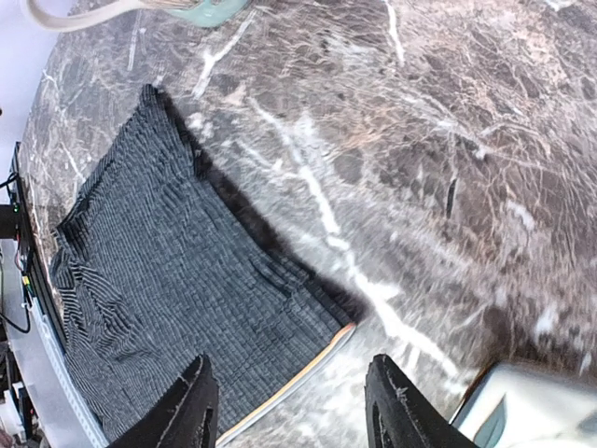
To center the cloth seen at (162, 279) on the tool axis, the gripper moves 90 millimetres to the left and 39 millimetres down.
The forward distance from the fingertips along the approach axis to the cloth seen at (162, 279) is 111 millimetres.
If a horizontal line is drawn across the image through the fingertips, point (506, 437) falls below it.
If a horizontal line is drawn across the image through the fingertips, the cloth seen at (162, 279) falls above it.
